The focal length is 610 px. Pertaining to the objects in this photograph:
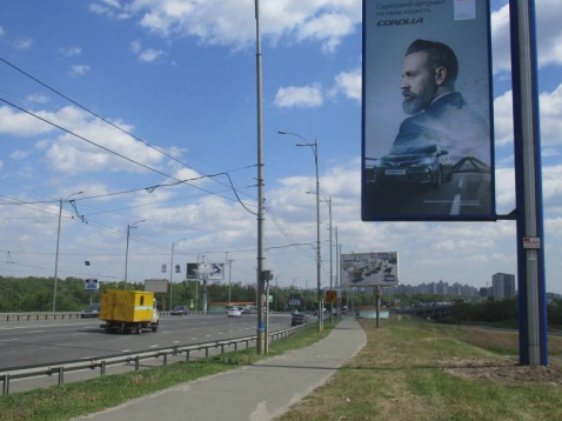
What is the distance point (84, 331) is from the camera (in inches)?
1521

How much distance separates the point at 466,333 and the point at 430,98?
56202 mm

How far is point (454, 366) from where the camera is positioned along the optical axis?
18.5 m

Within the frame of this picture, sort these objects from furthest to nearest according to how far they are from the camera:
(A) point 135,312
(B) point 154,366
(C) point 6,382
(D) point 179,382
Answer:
(A) point 135,312, (B) point 154,366, (D) point 179,382, (C) point 6,382

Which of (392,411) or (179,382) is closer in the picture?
(392,411)

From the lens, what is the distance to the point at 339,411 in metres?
10.7

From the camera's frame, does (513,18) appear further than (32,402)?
Yes

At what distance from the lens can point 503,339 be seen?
73148mm

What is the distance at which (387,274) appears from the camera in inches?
2688

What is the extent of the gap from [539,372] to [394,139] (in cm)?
825

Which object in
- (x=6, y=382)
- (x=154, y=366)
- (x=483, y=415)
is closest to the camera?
(x=483, y=415)

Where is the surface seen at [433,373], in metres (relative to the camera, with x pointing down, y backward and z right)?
(4.37, -16.71, 4.07)

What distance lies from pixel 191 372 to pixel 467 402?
743 centimetres

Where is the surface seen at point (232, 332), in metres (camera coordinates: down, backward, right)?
(8.53, -42.77, -3.44)

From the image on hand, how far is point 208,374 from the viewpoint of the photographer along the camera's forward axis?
15.9 meters

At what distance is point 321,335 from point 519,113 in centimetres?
2388

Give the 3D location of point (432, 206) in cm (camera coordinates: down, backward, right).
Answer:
(-13, -1997, 484)

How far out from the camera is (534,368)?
16596mm

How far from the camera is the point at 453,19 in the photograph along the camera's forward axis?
20140 millimetres

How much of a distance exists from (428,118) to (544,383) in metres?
8.94

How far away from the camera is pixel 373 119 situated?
806 inches

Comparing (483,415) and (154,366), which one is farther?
(154,366)

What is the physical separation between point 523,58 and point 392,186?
5.70 metres
